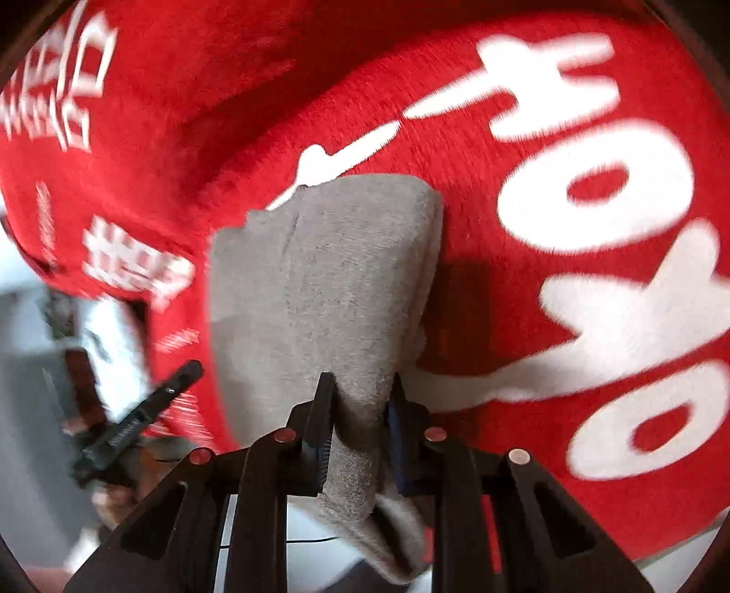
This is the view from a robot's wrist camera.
Input: Need the farther of point (381, 155) and the red cover located at (502, 319) from the camera.
Output: Point (381, 155)
Input: Determine the distance from the grey cloth located at (328, 282) to point (133, 298). Report lengths in cm.
Output: 99.2 cm
Input: The grey cloth located at (328, 282) is how far from the camera? Report lengths in cm.
Output: 13.9 cm
